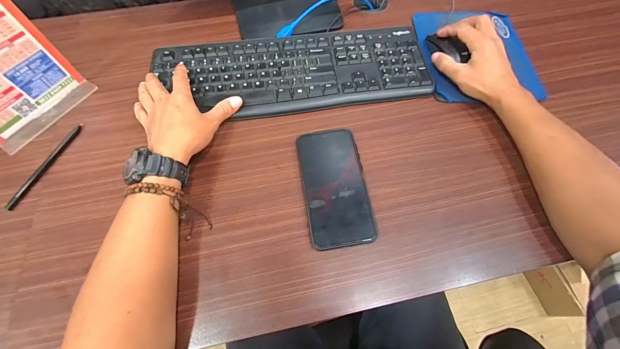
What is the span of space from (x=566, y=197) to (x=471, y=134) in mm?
136

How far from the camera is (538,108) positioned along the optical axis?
369mm

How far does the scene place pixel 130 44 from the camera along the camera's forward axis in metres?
0.497

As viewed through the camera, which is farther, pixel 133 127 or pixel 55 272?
pixel 133 127

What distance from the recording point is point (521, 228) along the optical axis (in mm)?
349

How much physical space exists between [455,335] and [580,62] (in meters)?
0.527

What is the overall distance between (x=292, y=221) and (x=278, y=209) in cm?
2.4

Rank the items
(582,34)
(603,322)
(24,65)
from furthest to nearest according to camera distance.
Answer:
(582,34) > (24,65) > (603,322)

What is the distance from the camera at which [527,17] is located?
52.8 cm

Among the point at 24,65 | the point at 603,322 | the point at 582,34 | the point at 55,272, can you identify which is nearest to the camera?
the point at 603,322

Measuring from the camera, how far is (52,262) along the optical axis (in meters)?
0.329

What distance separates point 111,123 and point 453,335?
2.201 feet

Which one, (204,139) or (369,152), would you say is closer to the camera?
(204,139)

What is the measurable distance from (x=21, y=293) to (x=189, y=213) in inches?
7.69

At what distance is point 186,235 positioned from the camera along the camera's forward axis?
0.342 m

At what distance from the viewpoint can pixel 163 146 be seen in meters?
0.320

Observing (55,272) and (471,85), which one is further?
(471,85)

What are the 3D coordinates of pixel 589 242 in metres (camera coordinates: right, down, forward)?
(0.305, 0.074, 0.304)

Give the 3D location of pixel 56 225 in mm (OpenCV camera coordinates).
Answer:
(-315, 64, 347)

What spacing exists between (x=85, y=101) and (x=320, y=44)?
1.263ft

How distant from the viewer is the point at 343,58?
45.0 centimetres

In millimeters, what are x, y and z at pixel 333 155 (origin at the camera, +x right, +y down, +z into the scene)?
(31, -26, 376)

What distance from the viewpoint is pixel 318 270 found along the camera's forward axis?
32.6cm
